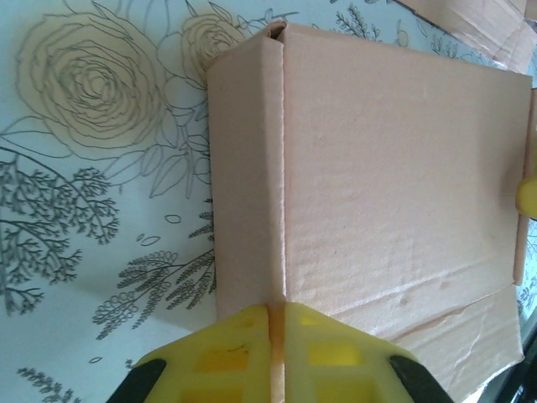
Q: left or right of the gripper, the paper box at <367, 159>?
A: right
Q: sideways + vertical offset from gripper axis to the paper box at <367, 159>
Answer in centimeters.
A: 3.2 to the right / 3.6 up
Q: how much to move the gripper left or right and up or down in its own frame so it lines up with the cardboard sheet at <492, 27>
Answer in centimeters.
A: 16.0 to the right / 8.3 up
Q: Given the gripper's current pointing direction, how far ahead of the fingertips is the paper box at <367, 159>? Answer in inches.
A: 1.5
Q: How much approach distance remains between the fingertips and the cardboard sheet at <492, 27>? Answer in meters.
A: 0.200
